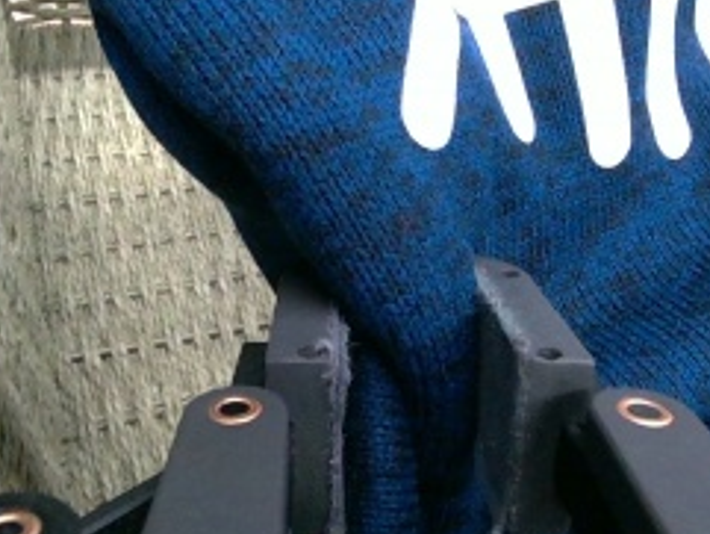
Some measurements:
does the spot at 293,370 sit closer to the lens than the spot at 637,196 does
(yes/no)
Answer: yes
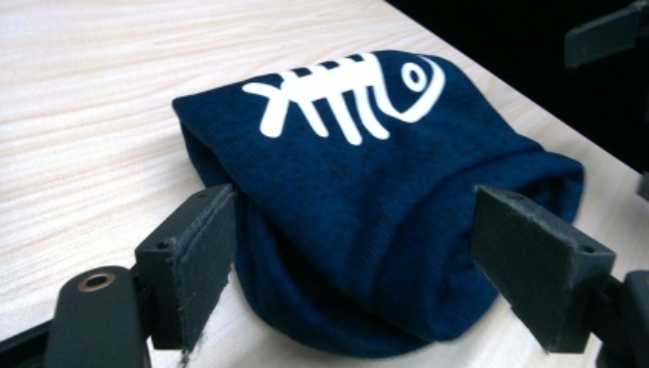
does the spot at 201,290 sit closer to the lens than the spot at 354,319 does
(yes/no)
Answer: yes
